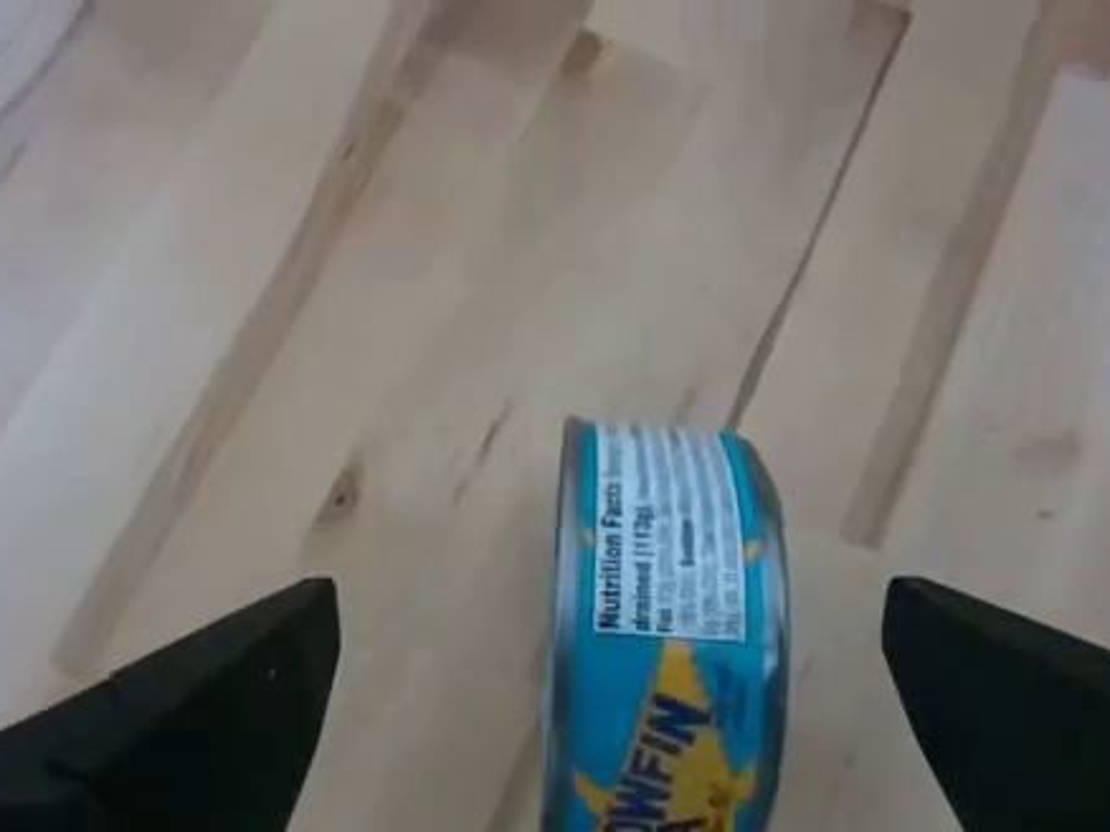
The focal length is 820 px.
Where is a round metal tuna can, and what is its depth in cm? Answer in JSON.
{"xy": [667, 688], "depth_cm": 11.7}
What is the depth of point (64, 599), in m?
0.204
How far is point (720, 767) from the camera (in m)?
0.117
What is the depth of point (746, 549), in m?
0.123
